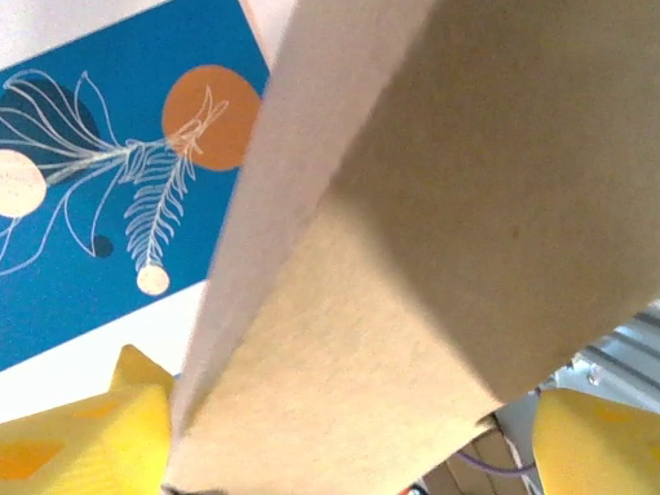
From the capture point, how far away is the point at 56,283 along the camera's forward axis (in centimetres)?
81.0

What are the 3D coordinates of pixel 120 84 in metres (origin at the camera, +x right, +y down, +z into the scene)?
(-0.320, -0.249, 0.772)

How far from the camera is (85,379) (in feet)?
2.75

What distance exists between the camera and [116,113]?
2.555ft

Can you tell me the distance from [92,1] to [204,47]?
174 millimetres

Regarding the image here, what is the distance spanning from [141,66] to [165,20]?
0.08m

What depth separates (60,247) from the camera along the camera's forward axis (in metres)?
0.80

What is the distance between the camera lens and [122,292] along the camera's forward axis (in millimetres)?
822

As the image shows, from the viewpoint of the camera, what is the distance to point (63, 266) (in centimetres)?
80.7

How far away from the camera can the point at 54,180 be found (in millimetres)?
785

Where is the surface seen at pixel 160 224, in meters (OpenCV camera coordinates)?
(-0.268, -0.037, 0.812)

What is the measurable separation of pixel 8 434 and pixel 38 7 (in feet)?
2.83

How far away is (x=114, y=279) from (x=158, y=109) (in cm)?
27.8

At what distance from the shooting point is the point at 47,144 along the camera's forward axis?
30.54 inches
